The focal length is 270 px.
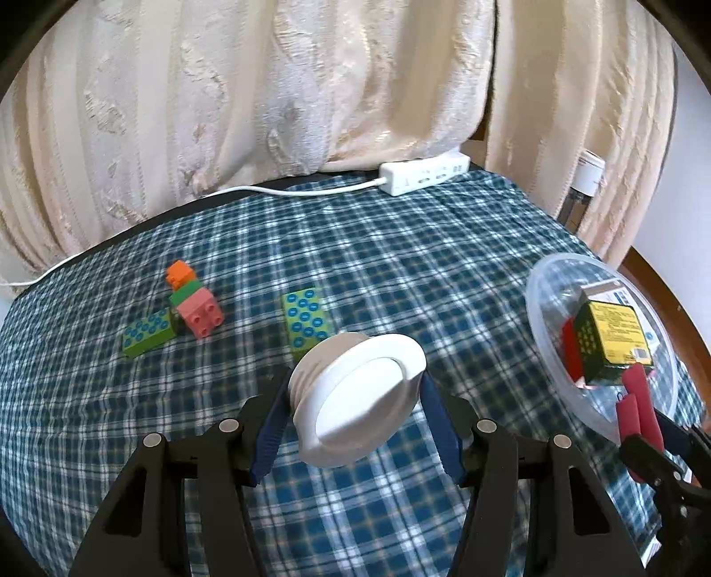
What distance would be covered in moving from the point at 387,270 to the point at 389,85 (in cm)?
33.9

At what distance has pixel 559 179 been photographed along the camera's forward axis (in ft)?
1.367

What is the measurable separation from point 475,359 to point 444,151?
13.35 inches

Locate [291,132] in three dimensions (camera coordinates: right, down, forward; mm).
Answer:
(-90, -235, 321)

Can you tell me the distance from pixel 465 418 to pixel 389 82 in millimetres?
483

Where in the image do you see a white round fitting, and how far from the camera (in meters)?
[356, 395], 0.098 meters

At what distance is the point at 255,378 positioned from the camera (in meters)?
0.191

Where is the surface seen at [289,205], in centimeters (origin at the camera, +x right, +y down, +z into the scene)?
(-9.7, -13.7, 36.8)

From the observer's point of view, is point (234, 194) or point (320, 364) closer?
point (320, 364)

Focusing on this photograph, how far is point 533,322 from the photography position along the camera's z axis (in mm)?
185

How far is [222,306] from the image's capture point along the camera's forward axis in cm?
24.1

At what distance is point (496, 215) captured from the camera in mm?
355

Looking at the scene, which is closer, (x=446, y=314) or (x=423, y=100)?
(x=446, y=314)

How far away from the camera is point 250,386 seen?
0.611 feet

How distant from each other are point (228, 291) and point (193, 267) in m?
0.076

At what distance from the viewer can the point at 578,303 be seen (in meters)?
0.235

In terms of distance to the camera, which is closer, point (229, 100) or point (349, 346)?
point (349, 346)

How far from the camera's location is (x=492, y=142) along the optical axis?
0.449 metres

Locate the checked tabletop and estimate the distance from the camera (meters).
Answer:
(400, 275), 0.267 meters
